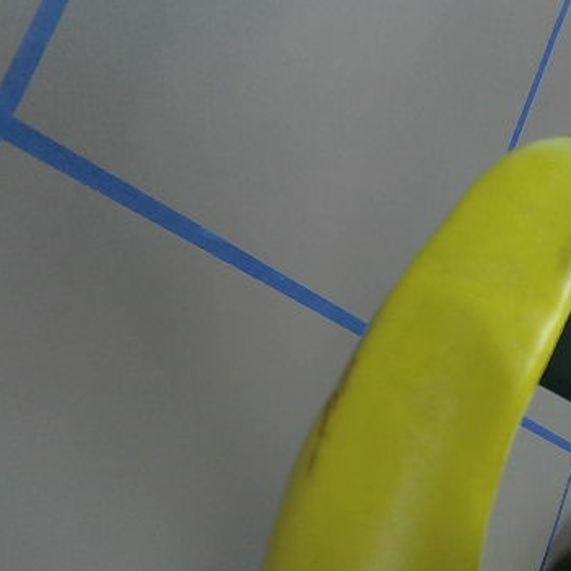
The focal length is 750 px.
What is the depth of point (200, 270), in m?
0.388
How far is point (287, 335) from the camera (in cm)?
44.8
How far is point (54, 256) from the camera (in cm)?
32.5
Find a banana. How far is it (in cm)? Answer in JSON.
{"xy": [379, 532], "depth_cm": 11.3}
